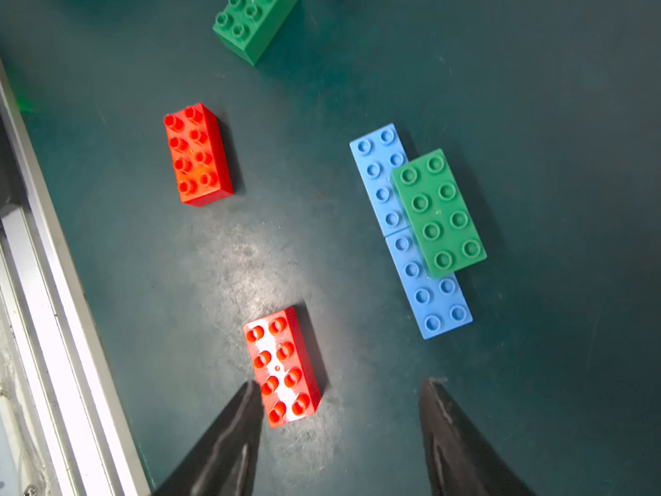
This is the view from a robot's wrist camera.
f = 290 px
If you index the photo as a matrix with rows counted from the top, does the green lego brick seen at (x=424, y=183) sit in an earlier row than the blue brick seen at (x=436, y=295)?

yes

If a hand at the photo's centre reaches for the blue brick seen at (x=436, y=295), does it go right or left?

right

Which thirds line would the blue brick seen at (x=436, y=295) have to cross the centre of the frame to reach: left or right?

left

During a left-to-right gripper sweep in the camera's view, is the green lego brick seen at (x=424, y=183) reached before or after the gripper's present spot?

after

